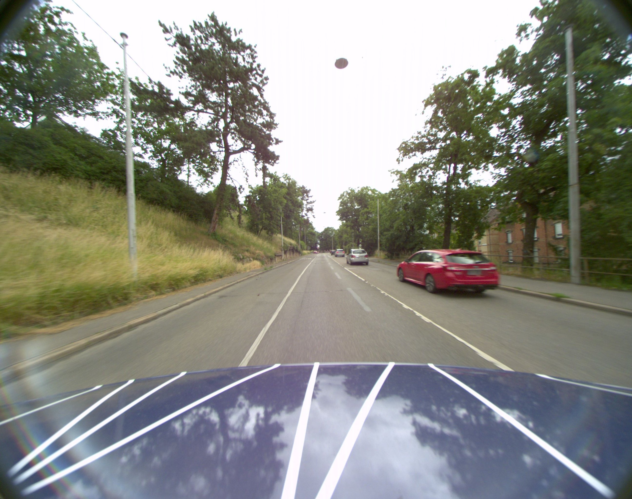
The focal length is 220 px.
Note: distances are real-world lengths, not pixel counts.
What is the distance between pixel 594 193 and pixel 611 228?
1750 mm

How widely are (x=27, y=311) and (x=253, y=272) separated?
1290 centimetres

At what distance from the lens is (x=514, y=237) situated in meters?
36.3

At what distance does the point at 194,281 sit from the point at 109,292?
429cm

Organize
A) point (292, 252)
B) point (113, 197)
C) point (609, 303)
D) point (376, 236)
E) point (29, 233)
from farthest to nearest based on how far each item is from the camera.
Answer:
point (292, 252) > point (376, 236) > point (113, 197) > point (29, 233) > point (609, 303)

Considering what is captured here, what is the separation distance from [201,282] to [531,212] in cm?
1612

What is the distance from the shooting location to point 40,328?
4.75m

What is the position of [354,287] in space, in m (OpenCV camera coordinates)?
(1.61, 1.55, 9.67)

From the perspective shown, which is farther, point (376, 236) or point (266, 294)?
point (376, 236)

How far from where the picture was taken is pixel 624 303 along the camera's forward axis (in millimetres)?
5655

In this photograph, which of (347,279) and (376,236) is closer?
(347,279)

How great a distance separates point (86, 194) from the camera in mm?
14894

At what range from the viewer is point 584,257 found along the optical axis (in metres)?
7.96

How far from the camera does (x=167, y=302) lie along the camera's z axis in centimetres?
769

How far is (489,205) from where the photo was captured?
687 inches

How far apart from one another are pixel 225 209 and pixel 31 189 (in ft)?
38.2

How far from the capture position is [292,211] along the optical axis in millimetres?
40956

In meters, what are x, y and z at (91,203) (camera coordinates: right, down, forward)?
(-14.18, -3.02, 13.91)

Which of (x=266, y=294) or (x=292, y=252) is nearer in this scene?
(x=266, y=294)

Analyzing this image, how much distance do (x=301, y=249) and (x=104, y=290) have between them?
5517cm

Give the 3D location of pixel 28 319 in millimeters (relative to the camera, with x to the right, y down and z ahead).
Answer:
(-6026, 1399, 4628)

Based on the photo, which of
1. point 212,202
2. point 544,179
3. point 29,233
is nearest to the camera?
point 29,233

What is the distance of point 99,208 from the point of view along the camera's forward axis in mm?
13865
